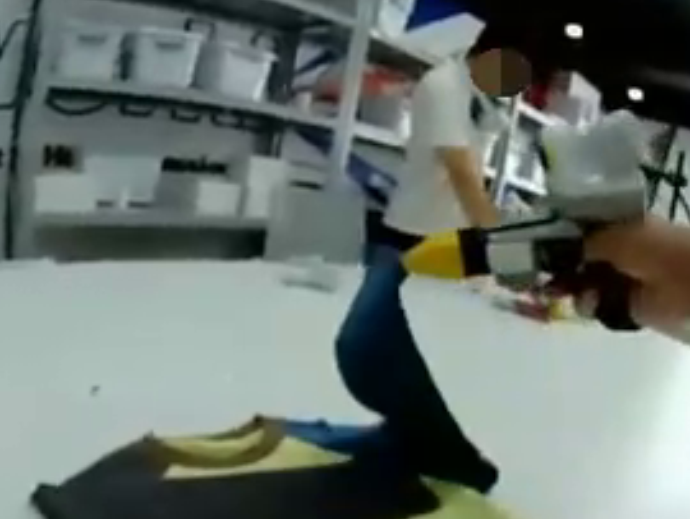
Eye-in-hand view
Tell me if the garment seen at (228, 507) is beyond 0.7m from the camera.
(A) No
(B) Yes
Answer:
A
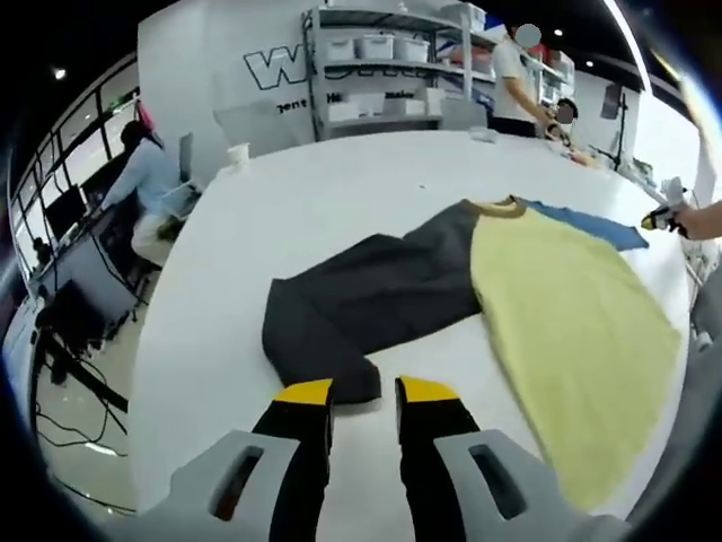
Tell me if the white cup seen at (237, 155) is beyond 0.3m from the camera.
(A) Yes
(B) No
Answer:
A
